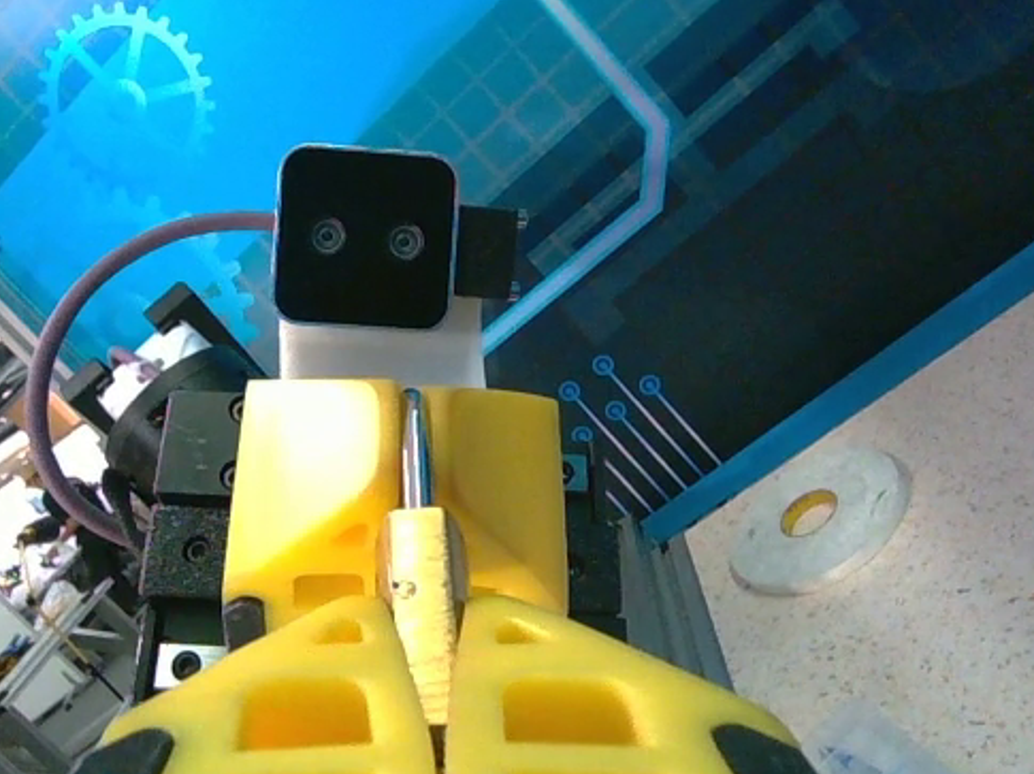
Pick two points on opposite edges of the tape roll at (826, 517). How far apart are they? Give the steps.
Real size ≈ 12.5 cm
Edges: (733, 575), (898, 468)
Size in the image = sqrt((898 - 733)^2 + (575 - 468)^2) = 197 px
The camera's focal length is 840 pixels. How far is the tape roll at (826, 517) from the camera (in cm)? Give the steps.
Depth = focal length * real size / size in the image = 840 * 12.5 / 197 = 53.3 cm
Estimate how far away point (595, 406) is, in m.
0.72
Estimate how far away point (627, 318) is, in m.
0.70
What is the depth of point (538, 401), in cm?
12.5
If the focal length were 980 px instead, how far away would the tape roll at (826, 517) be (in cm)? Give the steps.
Depth = focal length * real size / size in the image = 980 * 12.5 / 197 = 62.2 cm
